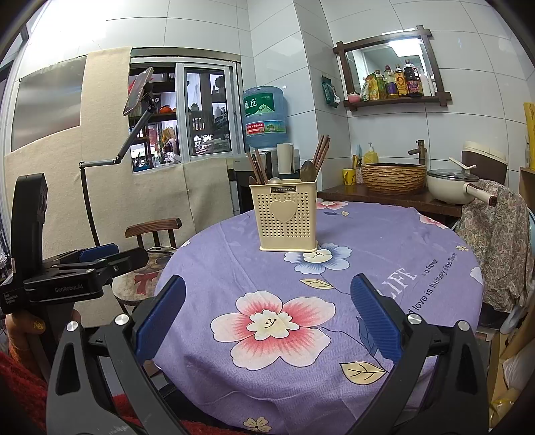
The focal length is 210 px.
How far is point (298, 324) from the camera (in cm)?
24.5
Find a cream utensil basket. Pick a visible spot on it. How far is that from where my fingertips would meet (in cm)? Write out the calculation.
Where the fingertips would meet: pixel (268, 272), depth ≈ 12.9 cm
Cream utensil basket: pixel (285, 207), depth ≈ 43.4 cm
Forward = object depth − fingertip depth = 43.4 − 12.9 = 30.5 cm
Right of the fingertips ≈ 3.6 cm
Down from the fingertips ≈ -5.4 cm
Total distance = √(forward² + right² + down²) = √(30.5² + 3.6² + (-5.4)²) = 31.2 cm
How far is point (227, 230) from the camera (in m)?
0.643
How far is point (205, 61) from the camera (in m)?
1.065
